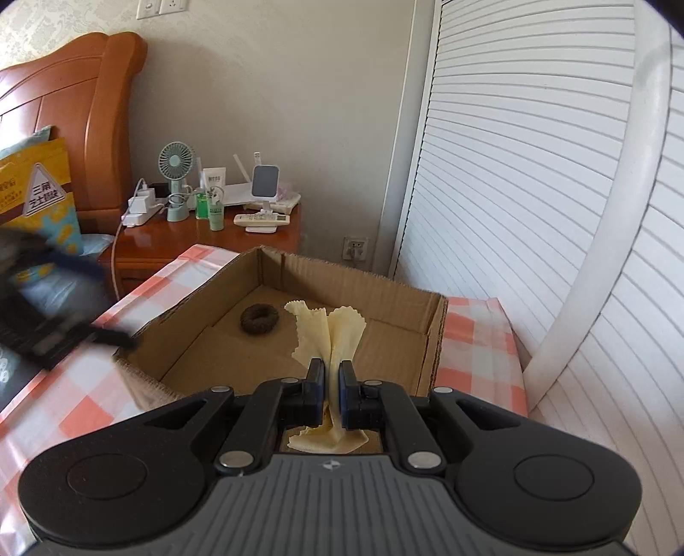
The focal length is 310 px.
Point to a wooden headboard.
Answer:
(77,99)

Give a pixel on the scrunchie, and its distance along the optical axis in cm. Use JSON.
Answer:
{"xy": [259, 317], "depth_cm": 36.4}

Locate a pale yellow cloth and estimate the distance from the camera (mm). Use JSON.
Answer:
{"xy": [329, 329], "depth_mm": 156}

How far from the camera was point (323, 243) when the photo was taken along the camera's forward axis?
1.092 metres

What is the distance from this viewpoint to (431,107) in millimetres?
748

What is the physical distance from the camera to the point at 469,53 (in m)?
0.512

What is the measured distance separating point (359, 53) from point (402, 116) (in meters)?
0.238

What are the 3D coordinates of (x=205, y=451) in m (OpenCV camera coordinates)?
(-0.029, 0.036, 0.063)

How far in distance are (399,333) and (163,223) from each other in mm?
679

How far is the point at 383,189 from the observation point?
98.5cm

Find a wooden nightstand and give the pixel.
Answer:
(205, 239)

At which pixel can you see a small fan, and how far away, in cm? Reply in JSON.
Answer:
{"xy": [175, 162], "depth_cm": 70.3}

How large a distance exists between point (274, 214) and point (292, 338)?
0.526m

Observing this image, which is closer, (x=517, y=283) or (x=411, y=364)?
(x=411, y=364)

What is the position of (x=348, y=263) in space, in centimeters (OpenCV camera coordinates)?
(5.8, -10.7, 113.7)

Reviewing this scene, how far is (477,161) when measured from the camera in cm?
54.7

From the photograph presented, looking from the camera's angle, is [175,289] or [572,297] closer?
[572,297]

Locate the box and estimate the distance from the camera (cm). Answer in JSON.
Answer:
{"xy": [354, 278], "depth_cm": 38.8}

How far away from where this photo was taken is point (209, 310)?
347mm

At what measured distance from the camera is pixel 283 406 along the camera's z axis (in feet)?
0.288

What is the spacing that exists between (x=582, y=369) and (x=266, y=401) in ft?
1.125

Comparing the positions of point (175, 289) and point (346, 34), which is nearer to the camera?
point (175, 289)

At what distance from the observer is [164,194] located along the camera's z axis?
820 mm
